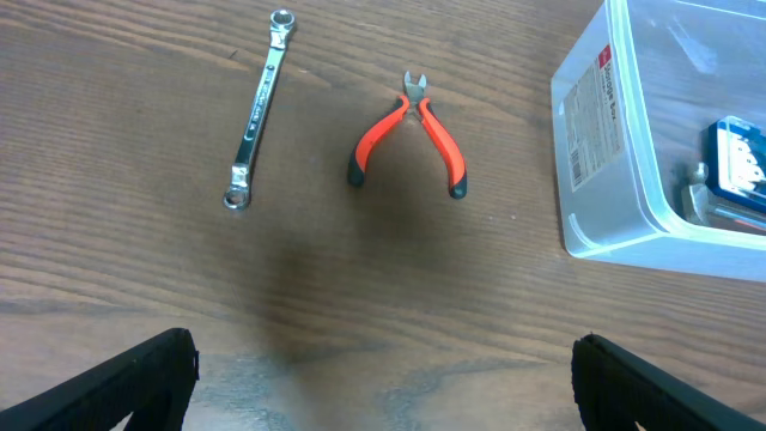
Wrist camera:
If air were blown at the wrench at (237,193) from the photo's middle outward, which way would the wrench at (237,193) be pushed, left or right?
left
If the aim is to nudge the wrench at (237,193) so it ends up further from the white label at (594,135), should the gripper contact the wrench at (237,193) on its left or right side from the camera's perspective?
right
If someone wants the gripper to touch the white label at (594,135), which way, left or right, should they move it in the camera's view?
right
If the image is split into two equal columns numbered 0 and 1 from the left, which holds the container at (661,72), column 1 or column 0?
column 1
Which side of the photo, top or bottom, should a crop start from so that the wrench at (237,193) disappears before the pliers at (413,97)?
bottom
